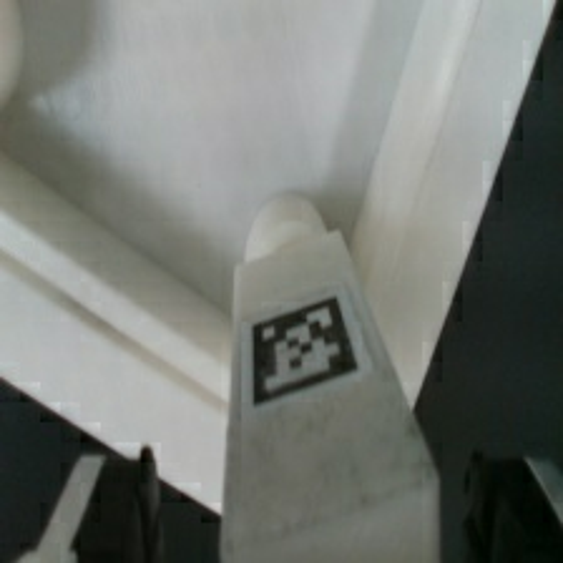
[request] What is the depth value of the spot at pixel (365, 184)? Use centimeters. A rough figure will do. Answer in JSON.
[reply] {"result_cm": 15}
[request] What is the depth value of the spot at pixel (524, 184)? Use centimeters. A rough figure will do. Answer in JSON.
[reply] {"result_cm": 15}
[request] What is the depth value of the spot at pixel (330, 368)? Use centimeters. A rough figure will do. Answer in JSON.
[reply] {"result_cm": 8}
